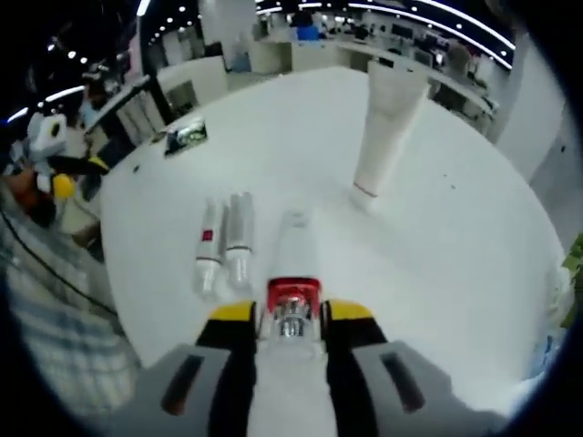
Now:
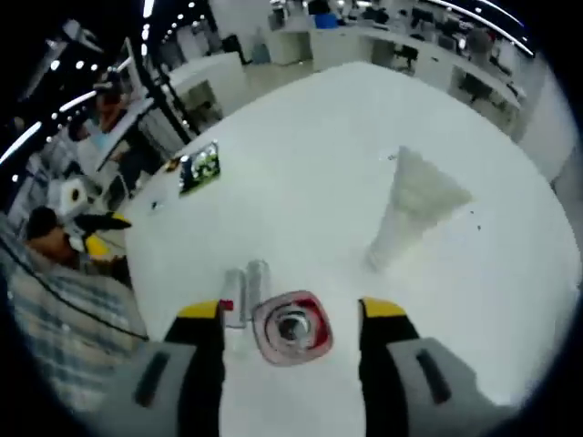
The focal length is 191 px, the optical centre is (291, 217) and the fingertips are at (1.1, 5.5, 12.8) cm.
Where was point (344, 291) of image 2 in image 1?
[329, 223]
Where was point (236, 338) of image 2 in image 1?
[212, 271]
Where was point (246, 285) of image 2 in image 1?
[228, 213]
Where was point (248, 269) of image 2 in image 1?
[230, 200]
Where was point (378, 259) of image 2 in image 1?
[359, 196]
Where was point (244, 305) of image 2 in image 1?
[225, 235]
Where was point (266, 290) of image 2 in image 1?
[249, 217]
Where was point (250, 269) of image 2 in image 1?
[232, 199]
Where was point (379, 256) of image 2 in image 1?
[360, 194]
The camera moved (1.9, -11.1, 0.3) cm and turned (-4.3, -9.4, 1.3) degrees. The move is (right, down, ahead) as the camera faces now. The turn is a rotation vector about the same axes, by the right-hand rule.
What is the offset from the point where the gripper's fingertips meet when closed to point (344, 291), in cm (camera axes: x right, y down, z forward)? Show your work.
In image 1: (329, 223)
Lens distortion: too large to triangulate
Depth ≈ 23.3 cm
Right of the camera ≈ 7.0 cm
Down from the camera ≈ 9.9 cm
From the fingertips = (right, down, depth) - fingertips = (7.0, 9.9, 23.3) - (1.1, 5.5, 12.8) = (5.9, 4.4, 10.5) cm
Between the fingers? no
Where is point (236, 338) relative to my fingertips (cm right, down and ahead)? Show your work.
In image 1: (212, 271)
Lens distortion: too large to triangulate
Depth ≈ 20.5 cm
Right of the camera ≈ -7.2 cm
Down from the camera ≈ 15.9 cm
From the fingertips = (right, down, depth) - fingertips = (-7.2, 15.9, 20.5) - (1.1, 5.5, 12.8) = (-8.3, 10.4, 7.7) cm
Between the fingers? no
